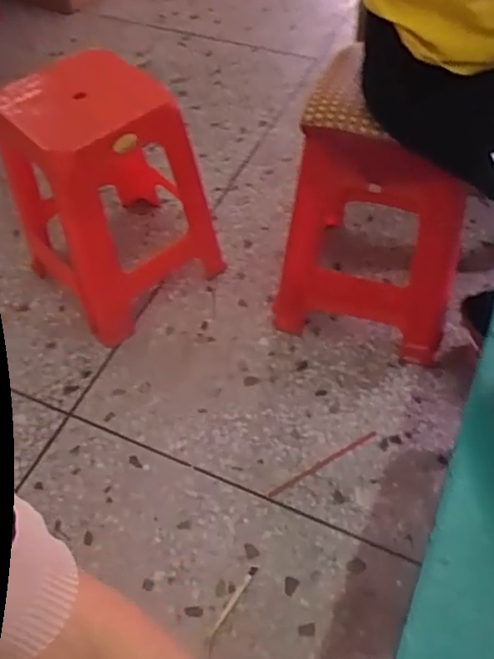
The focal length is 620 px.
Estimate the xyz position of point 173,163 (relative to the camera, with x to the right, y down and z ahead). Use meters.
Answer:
(-0.145, -0.330, 1.226)

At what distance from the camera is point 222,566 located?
3.611 ft

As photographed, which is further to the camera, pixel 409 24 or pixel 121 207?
pixel 121 207

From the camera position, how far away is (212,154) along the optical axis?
1.941 m

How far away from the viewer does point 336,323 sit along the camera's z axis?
1425mm

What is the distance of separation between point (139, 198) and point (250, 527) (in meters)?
0.949

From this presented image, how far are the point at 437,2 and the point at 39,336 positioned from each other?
41.84 inches

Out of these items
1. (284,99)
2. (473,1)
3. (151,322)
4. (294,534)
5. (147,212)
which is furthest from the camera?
(284,99)

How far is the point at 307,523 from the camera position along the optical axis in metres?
1.150

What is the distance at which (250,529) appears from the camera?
114.6 centimetres

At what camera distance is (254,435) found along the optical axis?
1.257 meters

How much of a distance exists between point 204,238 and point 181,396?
14.41 inches

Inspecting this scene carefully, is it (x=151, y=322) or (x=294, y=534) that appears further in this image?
(x=151, y=322)

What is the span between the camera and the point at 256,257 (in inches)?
61.44

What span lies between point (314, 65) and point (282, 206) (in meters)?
0.781

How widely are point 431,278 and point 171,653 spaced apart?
41.26 inches

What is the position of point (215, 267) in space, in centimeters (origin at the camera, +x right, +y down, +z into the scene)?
(-7.7, -15.1, 150.0)

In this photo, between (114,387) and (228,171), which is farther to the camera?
(228,171)

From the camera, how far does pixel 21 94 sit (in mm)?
1229

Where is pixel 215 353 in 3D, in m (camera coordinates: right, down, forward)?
(-0.072, 0.056, 1.406)

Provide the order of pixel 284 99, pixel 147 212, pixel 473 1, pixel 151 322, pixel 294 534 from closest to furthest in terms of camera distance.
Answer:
pixel 473 1, pixel 294 534, pixel 151 322, pixel 147 212, pixel 284 99

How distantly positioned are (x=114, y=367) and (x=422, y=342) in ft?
2.202

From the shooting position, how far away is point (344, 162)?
1.062m
